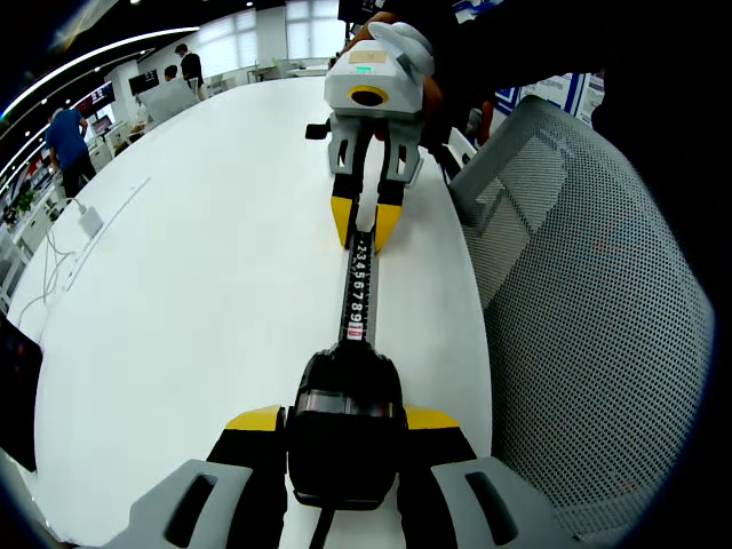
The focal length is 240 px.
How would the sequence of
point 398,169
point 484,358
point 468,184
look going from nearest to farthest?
point 484,358, point 398,169, point 468,184

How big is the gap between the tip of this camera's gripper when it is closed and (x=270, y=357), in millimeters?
86

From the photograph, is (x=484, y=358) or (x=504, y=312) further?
(x=504, y=312)

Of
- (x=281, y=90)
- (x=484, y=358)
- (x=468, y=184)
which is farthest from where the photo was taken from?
(x=281, y=90)

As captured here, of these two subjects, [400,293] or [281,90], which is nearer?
[400,293]

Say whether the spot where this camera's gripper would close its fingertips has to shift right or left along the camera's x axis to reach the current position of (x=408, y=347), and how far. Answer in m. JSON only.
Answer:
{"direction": "right", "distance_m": 0.040}

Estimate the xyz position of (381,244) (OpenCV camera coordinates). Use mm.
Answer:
(26, -40, 218)

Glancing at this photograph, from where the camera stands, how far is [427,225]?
261 millimetres

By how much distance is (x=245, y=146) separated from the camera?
1.249 ft

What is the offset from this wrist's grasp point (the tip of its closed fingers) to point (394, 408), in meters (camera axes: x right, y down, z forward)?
(0.013, -0.011, -0.028)

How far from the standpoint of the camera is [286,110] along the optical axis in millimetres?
535

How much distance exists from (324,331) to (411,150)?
169 millimetres

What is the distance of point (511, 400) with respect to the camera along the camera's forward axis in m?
0.16

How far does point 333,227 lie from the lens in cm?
25.1

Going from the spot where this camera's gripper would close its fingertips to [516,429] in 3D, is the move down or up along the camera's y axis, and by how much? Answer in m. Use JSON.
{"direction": "down", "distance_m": 0.056}

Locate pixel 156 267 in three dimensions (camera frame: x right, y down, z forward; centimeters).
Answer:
(-22.6, -2.4, 21.3)

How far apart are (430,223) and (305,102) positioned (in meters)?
0.65

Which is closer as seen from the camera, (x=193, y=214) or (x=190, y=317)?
(x=190, y=317)

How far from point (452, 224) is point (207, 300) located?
10.80 inches

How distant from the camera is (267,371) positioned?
164 mm

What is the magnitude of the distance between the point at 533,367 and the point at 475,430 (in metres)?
0.07

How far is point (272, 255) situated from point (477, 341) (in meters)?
0.20

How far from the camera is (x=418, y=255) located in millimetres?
234

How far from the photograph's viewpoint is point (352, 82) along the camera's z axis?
0.13 m

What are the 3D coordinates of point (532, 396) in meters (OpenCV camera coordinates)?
(0.142, 0.086, 0.140)

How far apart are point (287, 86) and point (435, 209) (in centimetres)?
111.8

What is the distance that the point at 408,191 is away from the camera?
0.30m
